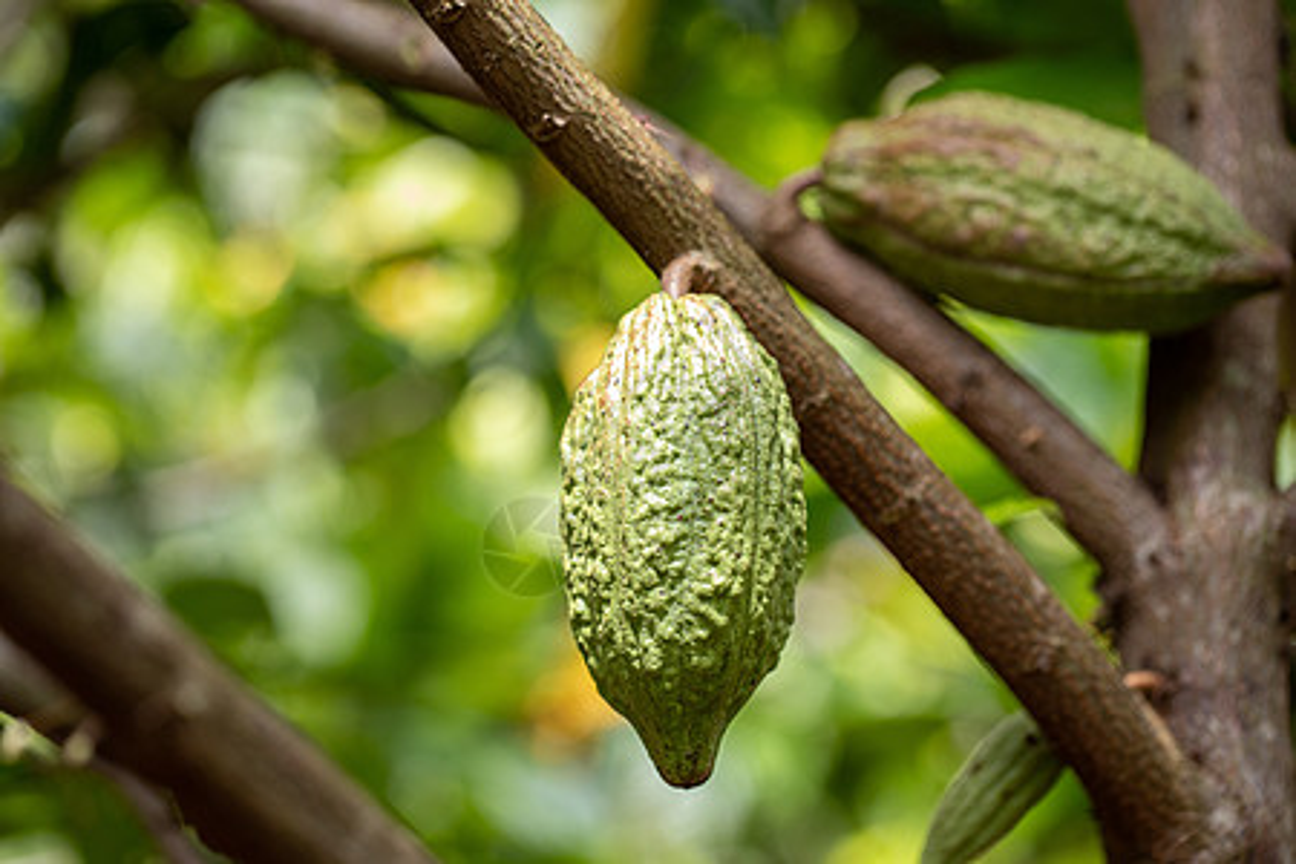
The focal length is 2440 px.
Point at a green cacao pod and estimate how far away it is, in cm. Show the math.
Location: (684, 522)
Endpoints: (678, 781), (684, 298)
Span in the image = √((684 - 678)² + (781 - 298)²) = 483 px
Real span ≈ 16.8 cm
Distance = focal length · real span / span in the image = 2440 · 16.8 / 483 = 84.9 cm
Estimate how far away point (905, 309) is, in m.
1.11
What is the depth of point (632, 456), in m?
0.85
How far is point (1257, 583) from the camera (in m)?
1.10
